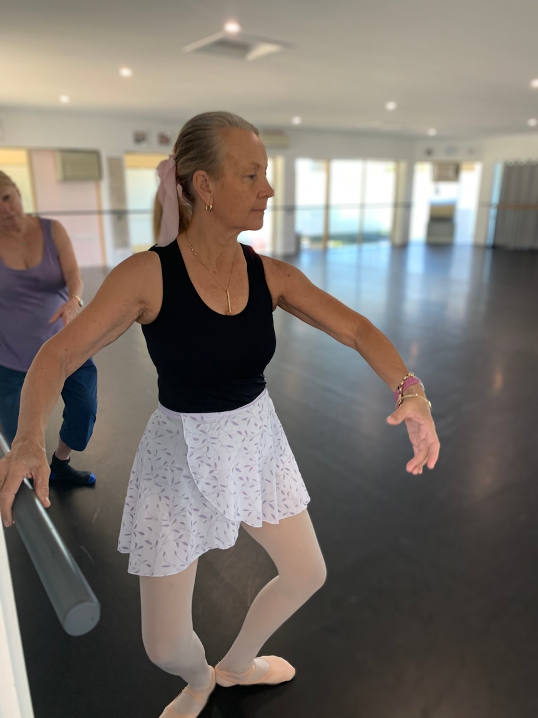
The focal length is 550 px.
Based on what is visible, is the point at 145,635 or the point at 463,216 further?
the point at 463,216

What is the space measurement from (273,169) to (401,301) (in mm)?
6300

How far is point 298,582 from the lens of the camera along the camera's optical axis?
1355 millimetres

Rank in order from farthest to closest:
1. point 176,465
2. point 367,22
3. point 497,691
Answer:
1. point 367,22
2. point 497,691
3. point 176,465

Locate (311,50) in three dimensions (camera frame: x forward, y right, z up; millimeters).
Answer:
(4926, 377, 2757)

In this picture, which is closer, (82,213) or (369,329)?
(369,329)

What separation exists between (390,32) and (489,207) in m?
11.0

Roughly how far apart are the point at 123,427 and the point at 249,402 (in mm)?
345

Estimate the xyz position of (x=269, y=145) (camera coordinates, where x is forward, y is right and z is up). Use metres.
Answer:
(11.58, 0.02, 4.49)

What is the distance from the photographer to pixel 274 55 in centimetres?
512

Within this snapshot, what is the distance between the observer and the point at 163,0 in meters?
3.63

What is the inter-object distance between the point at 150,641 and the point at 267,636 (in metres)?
0.39

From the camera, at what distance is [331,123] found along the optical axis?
1069 cm

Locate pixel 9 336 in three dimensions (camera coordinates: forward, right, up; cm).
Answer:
(117, -55, 5)

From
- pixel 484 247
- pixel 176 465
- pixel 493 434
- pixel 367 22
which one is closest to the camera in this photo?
pixel 176 465

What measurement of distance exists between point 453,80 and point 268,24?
3082 millimetres

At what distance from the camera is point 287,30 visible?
14.1 feet

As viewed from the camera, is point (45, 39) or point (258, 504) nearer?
point (258, 504)

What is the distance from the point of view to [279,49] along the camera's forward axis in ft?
16.0

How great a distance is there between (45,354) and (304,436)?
246 cm

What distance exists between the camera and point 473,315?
6.56m

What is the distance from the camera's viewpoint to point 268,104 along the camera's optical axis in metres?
8.14

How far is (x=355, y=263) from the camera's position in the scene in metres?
10.5
